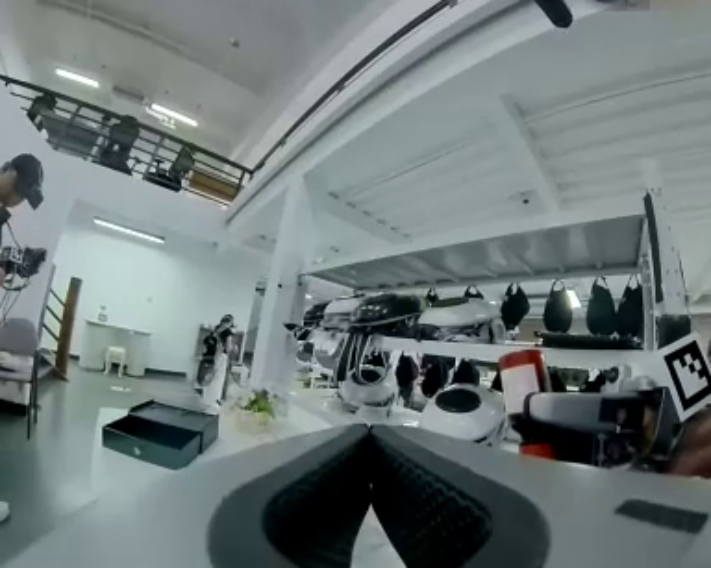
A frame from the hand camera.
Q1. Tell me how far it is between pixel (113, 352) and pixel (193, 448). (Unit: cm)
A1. Just about 452.1 centimeters.

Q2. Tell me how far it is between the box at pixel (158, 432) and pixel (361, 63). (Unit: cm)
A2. Just about 305.5 centimeters.

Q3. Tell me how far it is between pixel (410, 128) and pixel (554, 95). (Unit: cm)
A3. Just about 87.8 centimeters.

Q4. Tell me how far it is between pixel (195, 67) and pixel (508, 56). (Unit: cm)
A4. Just about 608.4 centimeters.

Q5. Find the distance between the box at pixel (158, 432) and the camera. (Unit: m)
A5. 0.648 meters.

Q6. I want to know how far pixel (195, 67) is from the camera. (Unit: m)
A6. About 4.328 meters.

